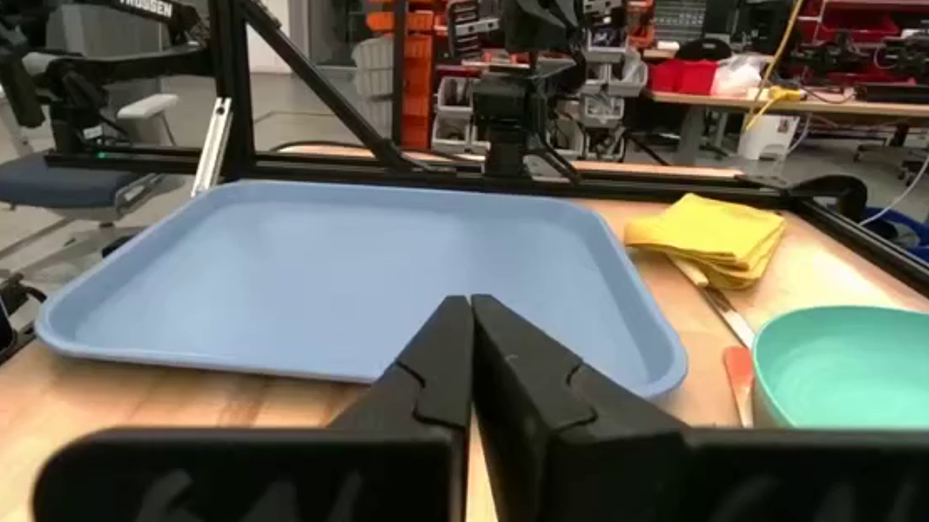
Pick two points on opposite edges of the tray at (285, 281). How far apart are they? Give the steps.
Actual size ≈ 44.8 cm
Edge pixels: (90, 269), (651, 299)
Apparent size = √((651 − 90)² + (299 − 269)²) = 562 px
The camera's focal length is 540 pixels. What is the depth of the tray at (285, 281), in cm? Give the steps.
Depth = focal length × actual size ÷ apparent size = 540 × 44.8 ÷ 562 = 43.0 cm
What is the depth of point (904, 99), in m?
2.18
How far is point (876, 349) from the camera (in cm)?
37.7
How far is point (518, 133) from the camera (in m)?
0.69
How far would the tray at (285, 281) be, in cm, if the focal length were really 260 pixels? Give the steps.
Depth = focal length × actual size ÷ apparent size = 260 × 44.8 ÷ 562 = 20.7 cm
